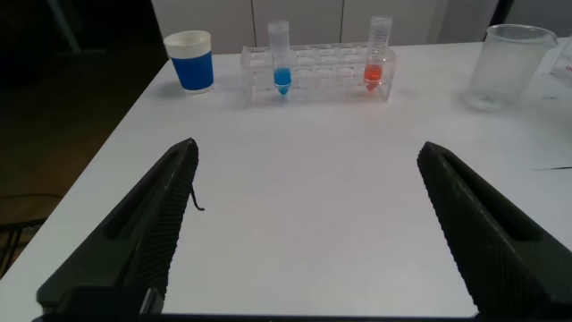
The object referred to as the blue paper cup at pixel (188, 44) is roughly 10.6 cm long.
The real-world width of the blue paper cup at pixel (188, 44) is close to 6.3 cm.
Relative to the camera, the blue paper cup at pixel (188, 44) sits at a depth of 45.5 cm.
